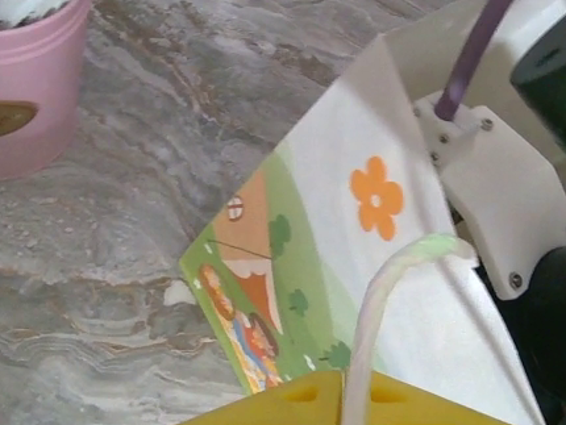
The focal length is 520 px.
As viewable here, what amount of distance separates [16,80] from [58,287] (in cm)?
14.2

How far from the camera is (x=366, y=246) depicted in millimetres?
167

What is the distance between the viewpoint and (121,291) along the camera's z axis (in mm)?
352

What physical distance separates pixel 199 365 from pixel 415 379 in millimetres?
236

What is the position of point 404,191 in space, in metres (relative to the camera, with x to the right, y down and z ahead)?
(0.036, -0.006, 0.149)

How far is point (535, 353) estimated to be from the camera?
0.571ft

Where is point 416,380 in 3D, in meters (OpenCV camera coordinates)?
(0.038, 0.048, 0.145)

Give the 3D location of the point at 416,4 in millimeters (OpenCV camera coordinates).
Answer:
(152, -238, 573)

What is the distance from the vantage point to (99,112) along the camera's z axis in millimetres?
387

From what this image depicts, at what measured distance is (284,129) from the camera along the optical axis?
0.45 meters

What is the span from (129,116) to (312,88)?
0.545 feet

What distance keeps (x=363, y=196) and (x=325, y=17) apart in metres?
0.39

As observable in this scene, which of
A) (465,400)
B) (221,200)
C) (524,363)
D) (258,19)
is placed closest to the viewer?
(465,400)

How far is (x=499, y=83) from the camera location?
0.22 meters

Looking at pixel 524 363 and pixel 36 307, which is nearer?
pixel 524 363

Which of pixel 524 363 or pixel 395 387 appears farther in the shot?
pixel 524 363

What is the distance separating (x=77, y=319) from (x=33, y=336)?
0.99 inches

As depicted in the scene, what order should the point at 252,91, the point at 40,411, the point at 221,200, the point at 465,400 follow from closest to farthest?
the point at 465,400 < the point at 40,411 < the point at 221,200 < the point at 252,91

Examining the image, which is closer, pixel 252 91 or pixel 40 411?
pixel 40 411

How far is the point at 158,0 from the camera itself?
438 millimetres

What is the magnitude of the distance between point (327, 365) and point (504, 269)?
83 millimetres

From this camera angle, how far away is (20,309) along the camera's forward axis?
0.33m

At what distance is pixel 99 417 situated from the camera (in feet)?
1.06
